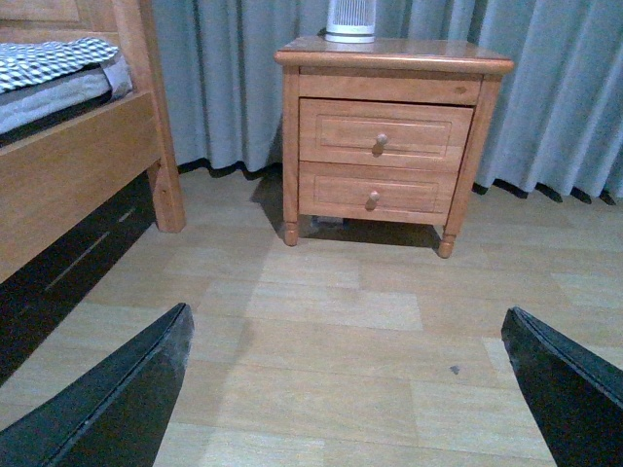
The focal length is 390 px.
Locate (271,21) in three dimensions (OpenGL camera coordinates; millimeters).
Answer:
(-110, 597, -1060)

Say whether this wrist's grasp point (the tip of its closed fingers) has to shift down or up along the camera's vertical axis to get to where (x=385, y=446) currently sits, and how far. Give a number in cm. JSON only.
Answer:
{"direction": "down", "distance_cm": 29.2}

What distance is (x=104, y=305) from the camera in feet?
2.68

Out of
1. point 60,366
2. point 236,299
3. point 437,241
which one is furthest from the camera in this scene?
point 437,241

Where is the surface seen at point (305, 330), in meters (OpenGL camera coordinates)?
(-0.012, -0.184, -0.785)

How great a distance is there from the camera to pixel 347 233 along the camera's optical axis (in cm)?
111.0

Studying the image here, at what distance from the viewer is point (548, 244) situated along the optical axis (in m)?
1.08

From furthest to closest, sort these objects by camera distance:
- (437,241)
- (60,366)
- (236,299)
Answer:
(437,241)
(236,299)
(60,366)

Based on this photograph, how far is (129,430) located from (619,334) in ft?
3.25

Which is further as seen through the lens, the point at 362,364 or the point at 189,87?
the point at 189,87

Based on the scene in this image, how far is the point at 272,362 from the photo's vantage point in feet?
2.35

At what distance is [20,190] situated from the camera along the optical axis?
21.71 inches

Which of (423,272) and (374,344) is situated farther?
(423,272)

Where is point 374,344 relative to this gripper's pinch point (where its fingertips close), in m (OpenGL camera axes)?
(0.114, -0.185, -0.654)

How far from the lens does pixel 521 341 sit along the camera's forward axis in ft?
0.30

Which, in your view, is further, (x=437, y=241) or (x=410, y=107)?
(x=437, y=241)

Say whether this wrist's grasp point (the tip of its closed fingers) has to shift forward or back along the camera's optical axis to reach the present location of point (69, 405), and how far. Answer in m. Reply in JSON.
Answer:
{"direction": "back", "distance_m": 0.037}

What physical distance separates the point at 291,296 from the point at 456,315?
360 millimetres

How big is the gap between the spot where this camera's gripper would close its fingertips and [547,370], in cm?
4.7

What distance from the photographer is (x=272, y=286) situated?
902 mm

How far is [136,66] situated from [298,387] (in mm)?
717

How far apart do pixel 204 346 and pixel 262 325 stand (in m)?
0.12

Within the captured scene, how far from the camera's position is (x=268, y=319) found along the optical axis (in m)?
0.81

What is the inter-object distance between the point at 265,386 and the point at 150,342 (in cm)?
63.4

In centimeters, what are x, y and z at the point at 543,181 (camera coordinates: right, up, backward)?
(78.7, 19.5, -130.5)

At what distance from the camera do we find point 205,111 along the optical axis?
121.8cm

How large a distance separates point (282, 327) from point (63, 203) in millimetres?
451
